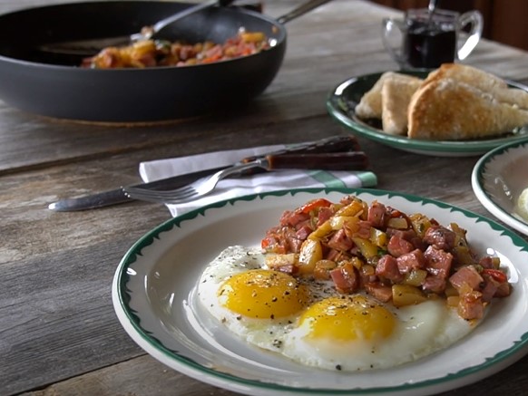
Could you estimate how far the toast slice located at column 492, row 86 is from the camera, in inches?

38.2 in

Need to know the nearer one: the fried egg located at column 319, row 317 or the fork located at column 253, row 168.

The fried egg

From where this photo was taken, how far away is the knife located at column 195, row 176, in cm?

81.4 cm

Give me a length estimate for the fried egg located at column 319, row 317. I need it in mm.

151 mm

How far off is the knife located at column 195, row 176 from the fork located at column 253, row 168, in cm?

4.5 cm

